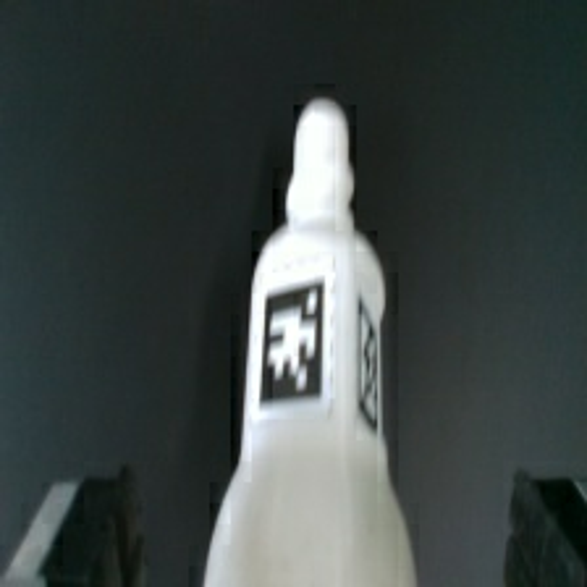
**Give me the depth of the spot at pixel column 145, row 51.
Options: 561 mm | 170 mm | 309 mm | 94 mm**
170 mm

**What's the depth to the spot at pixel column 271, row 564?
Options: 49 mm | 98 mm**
98 mm

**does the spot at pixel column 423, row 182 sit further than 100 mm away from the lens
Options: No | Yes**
Yes

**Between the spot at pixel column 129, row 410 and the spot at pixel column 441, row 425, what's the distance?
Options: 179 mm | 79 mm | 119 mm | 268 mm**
119 mm

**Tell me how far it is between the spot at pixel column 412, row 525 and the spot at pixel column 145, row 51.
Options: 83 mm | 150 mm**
150 mm

